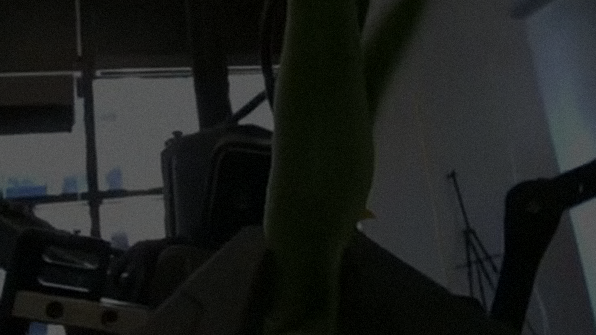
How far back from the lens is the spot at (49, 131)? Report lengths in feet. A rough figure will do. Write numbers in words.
Ten feet

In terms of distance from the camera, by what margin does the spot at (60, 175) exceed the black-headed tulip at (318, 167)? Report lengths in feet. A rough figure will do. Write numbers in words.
Ten feet

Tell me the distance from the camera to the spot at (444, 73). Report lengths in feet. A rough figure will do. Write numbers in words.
Twelve feet

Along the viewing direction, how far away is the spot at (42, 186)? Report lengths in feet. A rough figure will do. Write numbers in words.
Ten feet

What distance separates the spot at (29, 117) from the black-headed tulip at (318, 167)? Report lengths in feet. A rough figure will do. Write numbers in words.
Eleven feet

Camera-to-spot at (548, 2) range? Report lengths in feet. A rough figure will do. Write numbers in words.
Nine feet

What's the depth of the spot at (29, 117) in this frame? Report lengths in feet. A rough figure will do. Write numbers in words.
Ten feet

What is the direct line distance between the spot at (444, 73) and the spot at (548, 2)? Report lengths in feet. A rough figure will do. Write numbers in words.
Three feet

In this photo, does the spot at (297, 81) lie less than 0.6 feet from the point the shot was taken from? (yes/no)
Yes

